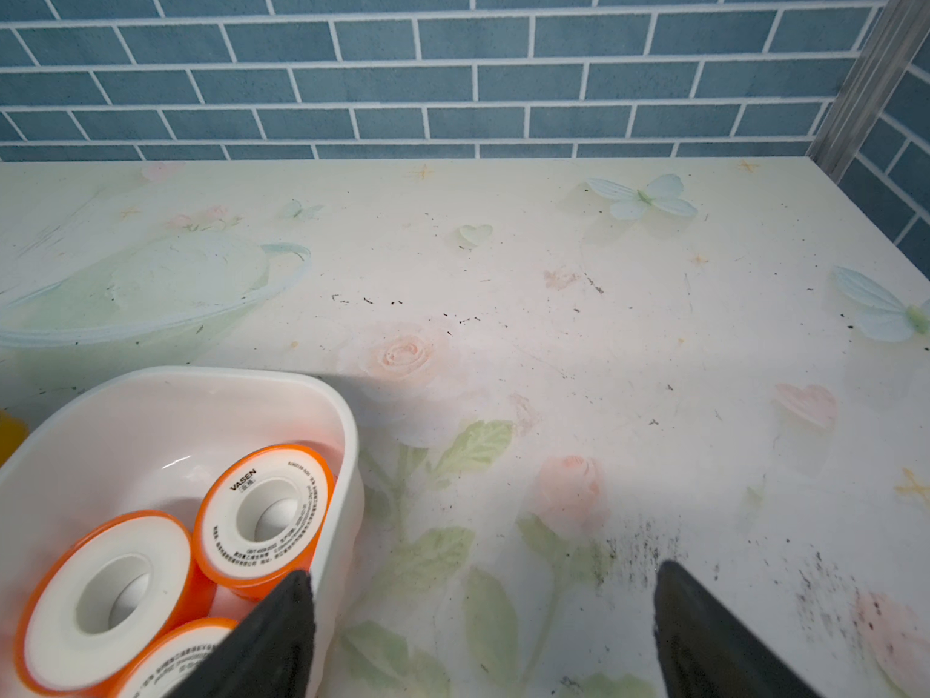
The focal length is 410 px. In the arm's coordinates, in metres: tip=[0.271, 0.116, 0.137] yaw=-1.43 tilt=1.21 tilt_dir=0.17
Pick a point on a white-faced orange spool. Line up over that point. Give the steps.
White-faced orange spool: pixel (267, 502)
Where the gripper would land: (492, 668)
Offset right in the image ≈ -0.124 m
Offset up in the image ≈ 0.067 m
Image right, in the arm's axes = (cos(yaw), sin(yaw)) = (cos(-1.43), sin(-1.43)) = (0.140, -0.990)
Image up, in the arm's axes = (-sin(yaw), cos(yaw)) = (0.990, 0.140)
Move = offset right * image right + offset up * image up = -0.124 * (0.140, -0.990) + 0.067 * (0.990, 0.140) = (0.049, 0.132) m
New position = tip + move = (0.271, 0.116) + (0.049, 0.132) = (0.320, 0.248) m
Length of the move = sqrt(0.049^2 + 0.132^2) = 0.141 m
Lined up already (within 0.02 m)? 0.141 >= 0.02, so no
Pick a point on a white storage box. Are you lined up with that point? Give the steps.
White storage box: pixel (138, 446)
Where the gripper would land: (492, 668)
Offset right in the image ≈ -0.211 m
Offset up in the image ≈ 0.097 m
Image right, in the arm's axes = (cos(yaw), sin(yaw)) = (cos(-1.43), sin(-1.43)) = (0.140, -0.990)
Image up, in the arm's axes = (-sin(yaw), cos(yaw)) = (0.990, 0.140)
Move = offset right * image right + offset up * image up = -0.211 * (0.140, -0.990) + 0.097 * (0.990, 0.140) = (0.066, 0.222) m
New position = tip + move = (0.271, 0.116) + (0.066, 0.222) = (0.337, 0.338) m
Length of the move = sqrt(0.066^2 + 0.222^2) = 0.232 m
Lined up (within 0.02 m)? 0.232 >= 0.02, so no
